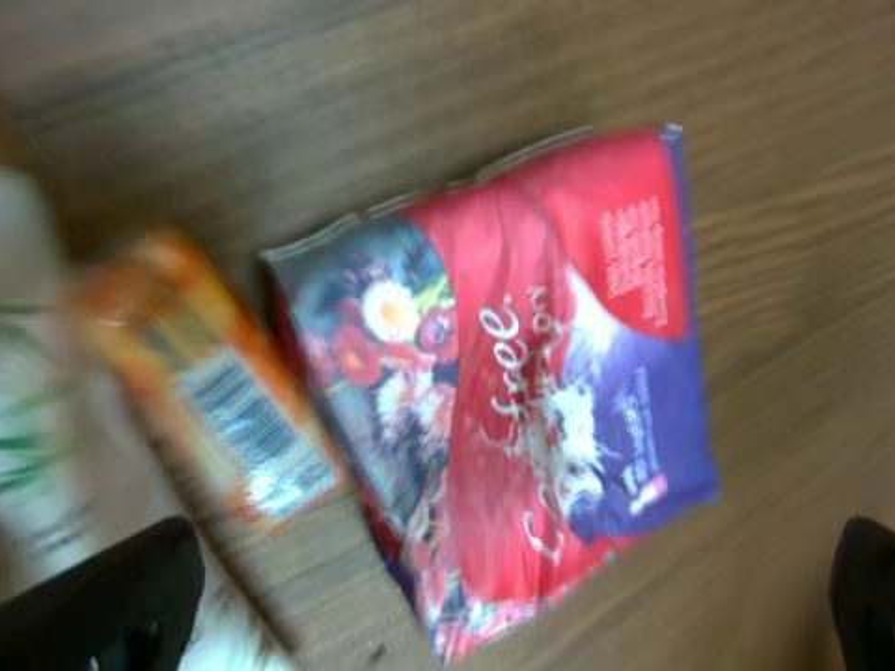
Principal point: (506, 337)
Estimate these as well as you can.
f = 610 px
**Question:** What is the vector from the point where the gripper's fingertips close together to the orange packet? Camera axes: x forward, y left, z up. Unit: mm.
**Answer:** (26, 65, 34)

